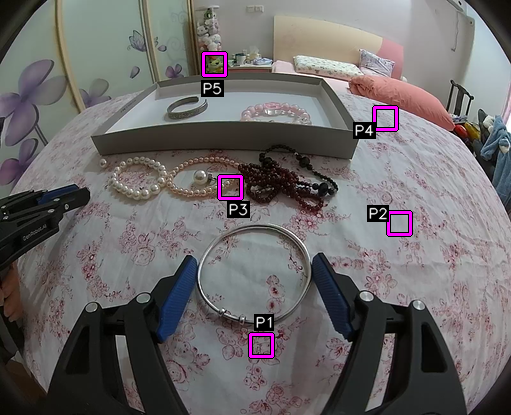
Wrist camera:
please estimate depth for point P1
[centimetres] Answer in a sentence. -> It's 9.1cm away.
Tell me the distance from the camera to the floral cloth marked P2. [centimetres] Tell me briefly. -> Roughly 13.8cm.
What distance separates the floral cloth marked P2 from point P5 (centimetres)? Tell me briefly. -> Somewhere around 220.6cm.
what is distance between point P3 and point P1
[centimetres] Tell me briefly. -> roughly 12.3cm
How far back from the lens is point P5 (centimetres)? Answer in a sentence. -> It's about 164.0cm away.
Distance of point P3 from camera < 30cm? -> yes
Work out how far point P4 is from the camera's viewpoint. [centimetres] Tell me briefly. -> 27.2cm or so.
